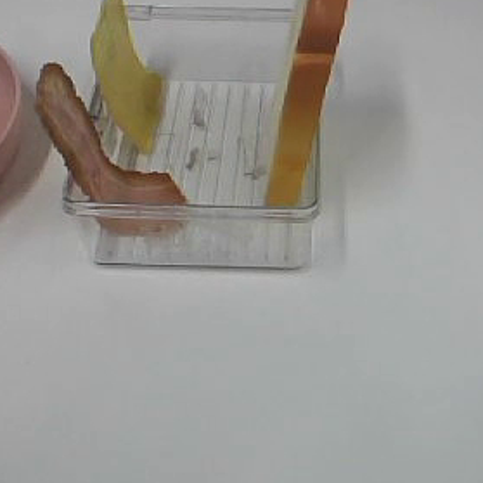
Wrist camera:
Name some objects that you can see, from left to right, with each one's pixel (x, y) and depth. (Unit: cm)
- bacon strip: [64, 116], 43.9 cm
- clear plastic basket: [220, 68], 58.0 cm

